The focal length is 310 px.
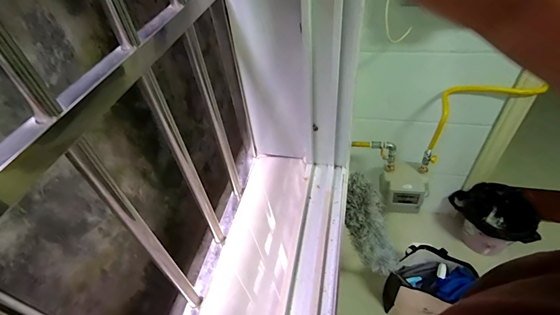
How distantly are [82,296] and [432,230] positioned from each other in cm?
145.2

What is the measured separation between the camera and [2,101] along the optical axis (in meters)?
0.709

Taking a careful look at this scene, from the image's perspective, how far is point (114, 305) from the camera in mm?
1032

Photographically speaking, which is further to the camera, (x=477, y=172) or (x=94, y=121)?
(x=477, y=172)

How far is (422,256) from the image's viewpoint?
4.075 feet

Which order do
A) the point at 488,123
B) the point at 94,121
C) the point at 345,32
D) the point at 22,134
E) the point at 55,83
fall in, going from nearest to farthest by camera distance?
the point at 22,134 < the point at 345,32 < the point at 55,83 < the point at 94,121 < the point at 488,123

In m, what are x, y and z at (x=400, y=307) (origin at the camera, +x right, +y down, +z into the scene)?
(0.459, 0.571, 1.161)

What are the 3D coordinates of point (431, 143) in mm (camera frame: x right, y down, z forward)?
(569, -51, 1149)

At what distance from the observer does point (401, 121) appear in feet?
3.990

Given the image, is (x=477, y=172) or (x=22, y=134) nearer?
(x=22, y=134)

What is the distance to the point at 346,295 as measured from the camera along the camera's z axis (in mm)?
1217

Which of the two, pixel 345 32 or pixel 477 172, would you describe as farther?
pixel 477 172

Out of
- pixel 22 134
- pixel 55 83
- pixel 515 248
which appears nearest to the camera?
pixel 22 134

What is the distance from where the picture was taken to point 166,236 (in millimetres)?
1318

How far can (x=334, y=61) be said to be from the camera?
0.479 meters

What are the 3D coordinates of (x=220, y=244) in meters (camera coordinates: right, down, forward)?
(-0.106, 0.155, 0.547)

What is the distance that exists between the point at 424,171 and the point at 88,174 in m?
1.207

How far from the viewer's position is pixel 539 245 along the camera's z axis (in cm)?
121.7

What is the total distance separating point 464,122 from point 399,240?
69.6 cm

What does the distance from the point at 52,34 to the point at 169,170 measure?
2.088 feet

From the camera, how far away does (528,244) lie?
1.233 m

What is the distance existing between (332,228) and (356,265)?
91.2 cm

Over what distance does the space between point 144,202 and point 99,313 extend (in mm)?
389
